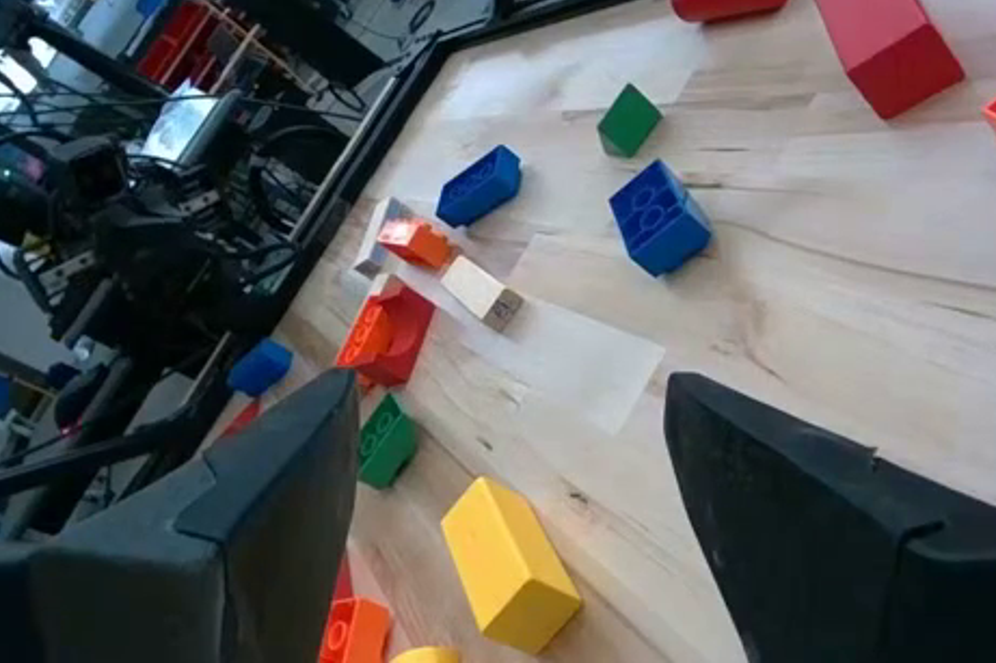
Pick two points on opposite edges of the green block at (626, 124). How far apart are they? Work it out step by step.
Actual size: about 3.4 cm
Edges: (608, 150), (645, 99)
Apparent size = sqrt((645 - 608)^2 + (150 - 99)^2) = 63 px
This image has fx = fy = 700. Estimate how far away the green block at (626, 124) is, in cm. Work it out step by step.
Distance = focal length * actual size / apparent size = 700 * 3.4 / 63 = 37.8 cm
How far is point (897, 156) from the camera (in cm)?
25.7
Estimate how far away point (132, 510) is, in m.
0.063
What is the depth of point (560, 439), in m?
0.319
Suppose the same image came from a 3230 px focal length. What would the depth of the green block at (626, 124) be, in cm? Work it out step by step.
Distance = focal length * actual size / apparent size = 3230 * 3.4 / 63 = 174.3 cm
